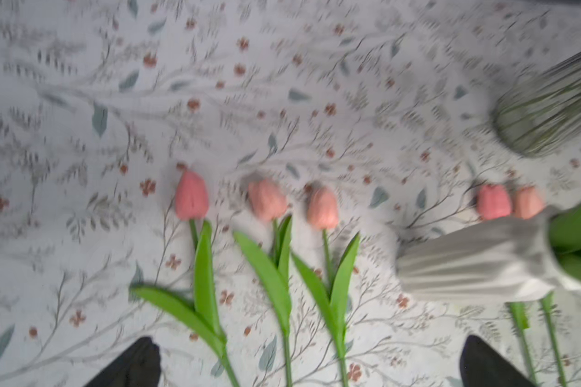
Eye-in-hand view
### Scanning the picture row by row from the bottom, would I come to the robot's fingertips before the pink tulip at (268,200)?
Yes.

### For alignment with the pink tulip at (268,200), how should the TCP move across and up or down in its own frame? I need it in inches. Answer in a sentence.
In the tool frame, pointing the fingers straight at the pink tulip at (268,200) calls for a shift of 1.6 inches to the left and 3.0 inches down.

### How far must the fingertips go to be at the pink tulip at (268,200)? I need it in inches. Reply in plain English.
Straight-line range from the fingertips to the pink tulip at (268,200): 9.0 inches.

